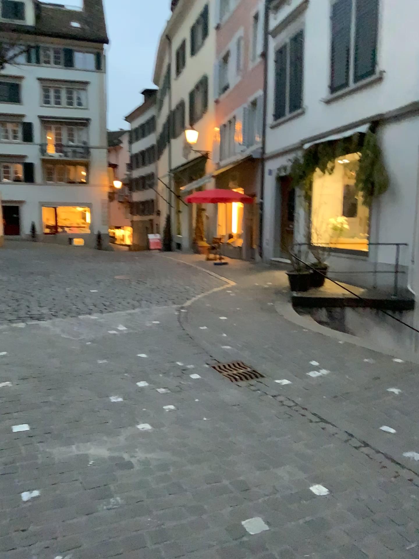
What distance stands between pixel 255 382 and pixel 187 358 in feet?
2.93

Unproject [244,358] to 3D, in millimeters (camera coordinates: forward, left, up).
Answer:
(4695, -364, -861)

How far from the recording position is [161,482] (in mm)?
2432

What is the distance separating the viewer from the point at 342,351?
15.6ft

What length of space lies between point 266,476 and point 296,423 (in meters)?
0.77

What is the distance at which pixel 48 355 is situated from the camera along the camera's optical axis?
4531mm

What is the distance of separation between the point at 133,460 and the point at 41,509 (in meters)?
0.58

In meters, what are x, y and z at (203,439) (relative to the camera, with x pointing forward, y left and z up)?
(2.96, 0.04, -1.06)

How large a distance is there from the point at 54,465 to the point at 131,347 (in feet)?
7.88

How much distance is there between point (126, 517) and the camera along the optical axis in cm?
214

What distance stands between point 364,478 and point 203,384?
1.72 metres

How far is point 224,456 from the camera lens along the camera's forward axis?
8.98 ft

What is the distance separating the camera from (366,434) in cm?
306

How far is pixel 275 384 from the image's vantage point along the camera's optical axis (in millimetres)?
3996

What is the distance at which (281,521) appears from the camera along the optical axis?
214 cm

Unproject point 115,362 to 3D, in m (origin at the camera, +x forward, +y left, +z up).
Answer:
(4.48, 0.90, -0.86)

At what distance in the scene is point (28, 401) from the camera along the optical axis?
3.46 metres
